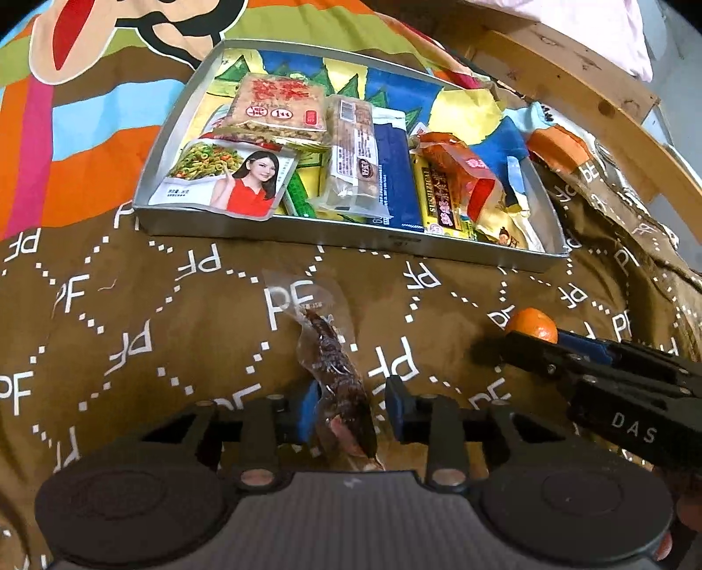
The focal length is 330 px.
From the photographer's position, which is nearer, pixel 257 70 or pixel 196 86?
pixel 196 86

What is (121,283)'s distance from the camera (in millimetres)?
164

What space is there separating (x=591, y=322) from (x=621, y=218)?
16.9 centimetres

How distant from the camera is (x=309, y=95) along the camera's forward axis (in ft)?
0.750

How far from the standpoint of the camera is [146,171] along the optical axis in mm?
178

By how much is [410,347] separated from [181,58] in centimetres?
35.2

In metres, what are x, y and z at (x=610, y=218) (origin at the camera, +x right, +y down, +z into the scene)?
(0.283, -0.096, 0.266)

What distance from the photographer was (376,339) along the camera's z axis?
19.5 centimetres

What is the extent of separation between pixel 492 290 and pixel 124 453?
0.253m

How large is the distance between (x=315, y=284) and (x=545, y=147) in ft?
1.142

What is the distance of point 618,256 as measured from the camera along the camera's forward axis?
246 millimetres

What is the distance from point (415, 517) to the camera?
0.048 meters

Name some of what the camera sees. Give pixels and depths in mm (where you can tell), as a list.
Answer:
- silver tray (351, 239): 218 mm
- brown bed cover (132, 342): 146 mm
- clear wrapper (338, 373)

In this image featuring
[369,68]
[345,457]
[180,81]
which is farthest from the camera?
[369,68]

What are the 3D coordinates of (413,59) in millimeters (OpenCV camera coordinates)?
(79, -329, 341)

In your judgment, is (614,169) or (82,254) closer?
(82,254)

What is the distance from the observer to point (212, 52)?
24.2 centimetres

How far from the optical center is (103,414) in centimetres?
11.4
